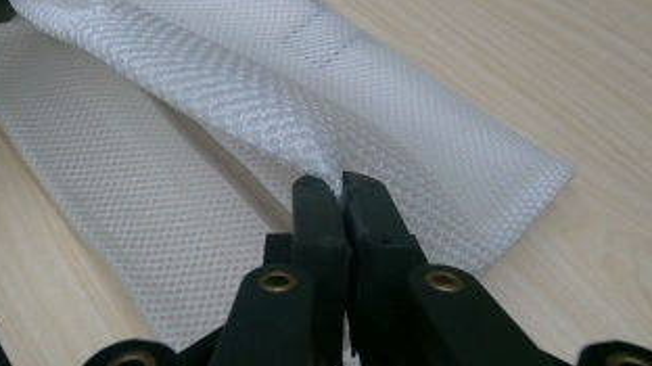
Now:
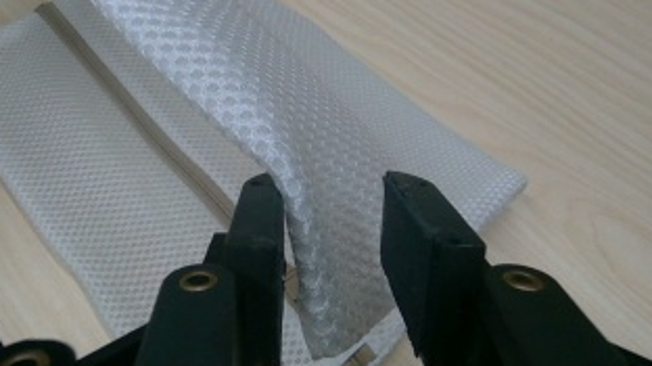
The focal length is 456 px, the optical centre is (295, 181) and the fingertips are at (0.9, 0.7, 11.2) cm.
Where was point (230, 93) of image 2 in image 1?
[253, 113]
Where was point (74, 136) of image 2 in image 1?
[103, 126]
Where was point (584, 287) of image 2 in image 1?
[622, 329]
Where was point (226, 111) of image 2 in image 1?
[253, 130]
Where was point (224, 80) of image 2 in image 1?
[245, 104]
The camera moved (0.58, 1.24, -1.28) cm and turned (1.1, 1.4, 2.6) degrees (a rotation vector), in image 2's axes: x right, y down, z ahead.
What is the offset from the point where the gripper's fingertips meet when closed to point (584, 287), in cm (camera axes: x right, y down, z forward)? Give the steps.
Match in image 1: (622, 329)
Lens distortion: small
Corrected for the turn = (622, 329) rotated by (-1.1, -1.4, -2.6) degrees = (614, 321)
Shift in y = 321 − 287 = 34 px
Pixels from centre = 321 − 181 = 140 px
Depth = (focal length × move down − pixels from centre × move ahead) ÷ shift = (456 × 1.24 − 140 × (-1.28)) ÷ 34 = (565.44 − (-179.2)) ÷ 34 = 744.64 ÷ 34 = 21.9 cm
Right of the camera = (x − centre x) × depth ÷ focal length = (584 − 295) × 21.9 ÷ 456 = 13.9 cm
Down from the camera = (y − centre y) × depth ÷ focal length = (287 − 181) × 21.9 ÷ 456 = 5.1 cm
Offset = (right, down, depth) − fingertips = (13.9, 5.1, 21.9) − (0.9, 0.7, 11.2) = (13.0, 4.4, 10.7) cm
Between the fingers? no
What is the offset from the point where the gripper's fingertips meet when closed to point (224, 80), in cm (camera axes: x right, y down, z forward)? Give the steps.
Match in image 1: (245, 104)
Lens distortion: small
Corrected for the turn = (245, 104) rotated by (-1.1, -1.4, -2.6) degrees = (231, 115)
Shift in y = 115 − 80 = 35 px
Pixels from centre = 115 − 181 = -66 px
Depth = (focal length × move down − pixels from centre × move ahead) ÷ shift = (456 × 1.24 − (-66) × (-1.28)) ÷ 35 = (565.44 − 84.48) ÷ 35 = 480.96 ÷ 35 = 13.7 cm
Right of the camera = (x − centre x) × depth ÷ focal length = (224 − 295) × 13.7 ÷ 456 = -2.1 cm
Down from the camera = (y − centre y) × depth ÷ focal length = (80 − 181) × 13.7 ÷ 456 = -3.0 cm
Offset = (right, down, depth) − fingertips = (-2.1, -3.0, 13.7) − (0.9, 0.7, 11.2) = (-3.0, -3.7, 2.5) cm
Between the fingers? no
